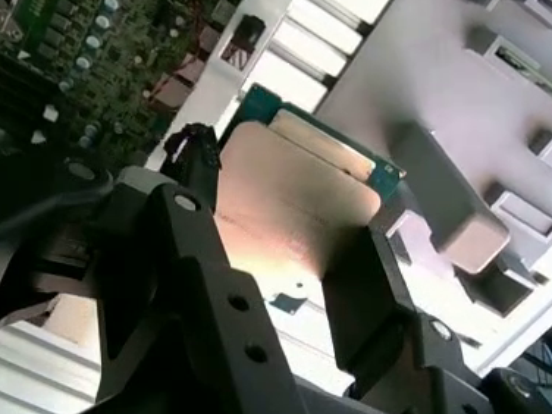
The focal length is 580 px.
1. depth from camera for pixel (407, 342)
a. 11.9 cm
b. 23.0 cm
a
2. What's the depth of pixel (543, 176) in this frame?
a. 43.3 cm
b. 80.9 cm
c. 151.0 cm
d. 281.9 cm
a
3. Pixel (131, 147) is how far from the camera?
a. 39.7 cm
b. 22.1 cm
a
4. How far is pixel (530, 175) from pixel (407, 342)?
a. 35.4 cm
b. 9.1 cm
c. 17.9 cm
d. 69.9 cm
a
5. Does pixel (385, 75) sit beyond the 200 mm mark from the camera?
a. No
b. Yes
b
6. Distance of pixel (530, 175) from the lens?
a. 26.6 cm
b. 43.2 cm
b
